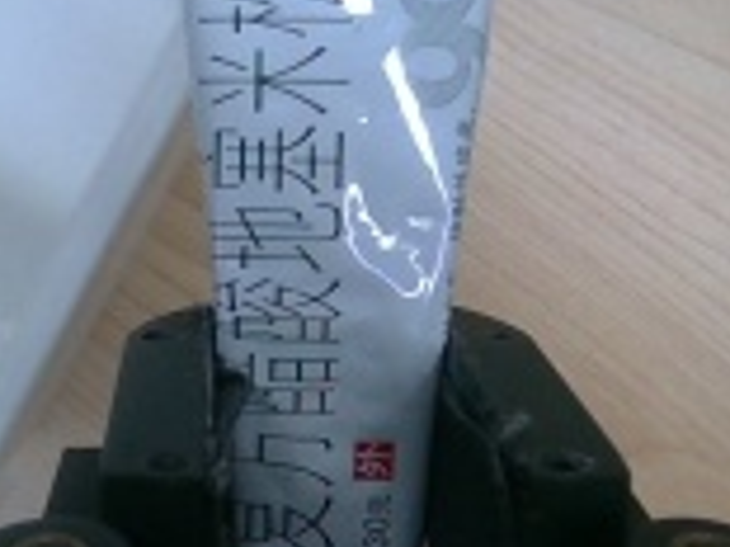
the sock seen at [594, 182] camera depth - Not in this picture.
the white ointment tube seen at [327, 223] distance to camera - 8.6 cm.
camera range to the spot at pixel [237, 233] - 8.6 cm.
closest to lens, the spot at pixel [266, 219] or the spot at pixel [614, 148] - The spot at pixel [266, 219].
